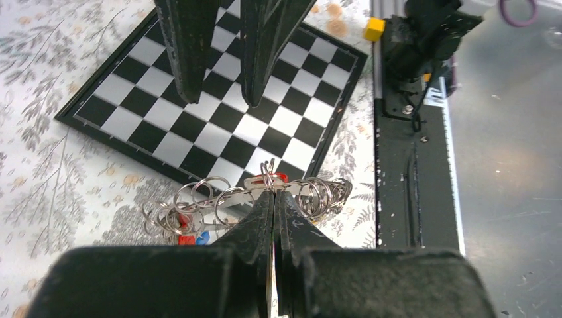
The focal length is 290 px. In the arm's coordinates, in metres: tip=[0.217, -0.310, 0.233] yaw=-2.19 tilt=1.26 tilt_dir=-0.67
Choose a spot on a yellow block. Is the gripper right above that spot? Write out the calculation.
Yellow block: at (375, 26)
Spot straight below the gripper: (251, 243)
Gap right in the image ≈ 0.191 m
Gap up in the image ≈ 0.356 m
Image right, in the arm's axes = (cos(yaw), sin(yaw)) = (cos(-2.19), sin(-2.19)) = (-0.580, -0.814)
Image up, in the arm's axes = (-sin(yaw), cos(yaw)) = (0.814, -0.580)
Move = gap right × image right + gap up × image up = 0.191 × (-0.580, -0.814) + 0.356 × (0.814, -0.580) = (0.179, -0.362) m
Goal = tip + move = (0.217, -0.310) + (0.179, -0.362) = (0.396, -0.672) m
Distance to move = √(0.179² + (-0.362)²) = 0.404 m
Lined up (within 0.02 m)? 0.404 ≥ 0.02, so no
